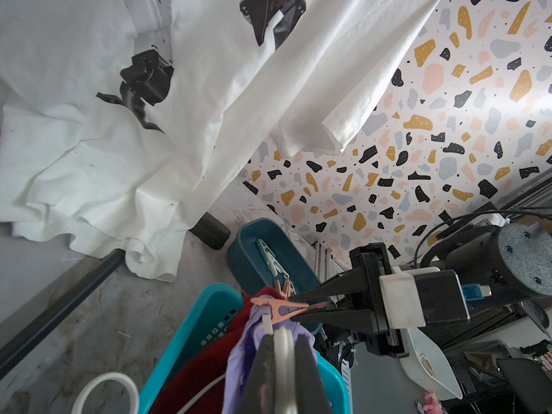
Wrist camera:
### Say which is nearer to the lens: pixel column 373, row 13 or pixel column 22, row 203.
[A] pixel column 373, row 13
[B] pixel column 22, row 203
[A] pixel column 373, row 13

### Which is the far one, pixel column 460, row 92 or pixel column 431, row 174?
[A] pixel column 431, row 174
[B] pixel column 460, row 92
[A] pixel column 431, row 174

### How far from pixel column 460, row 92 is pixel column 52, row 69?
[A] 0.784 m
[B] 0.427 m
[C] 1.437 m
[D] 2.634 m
[A] 0.784 m

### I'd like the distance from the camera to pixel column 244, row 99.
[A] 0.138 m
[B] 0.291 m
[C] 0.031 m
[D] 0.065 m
[B] 0.291 m

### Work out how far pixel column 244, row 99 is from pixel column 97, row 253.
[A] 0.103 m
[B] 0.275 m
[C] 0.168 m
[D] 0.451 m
[B] 0.275 m

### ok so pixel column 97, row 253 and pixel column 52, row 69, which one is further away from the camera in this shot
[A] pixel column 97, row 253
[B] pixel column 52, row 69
[A] pixel column 97, row 253

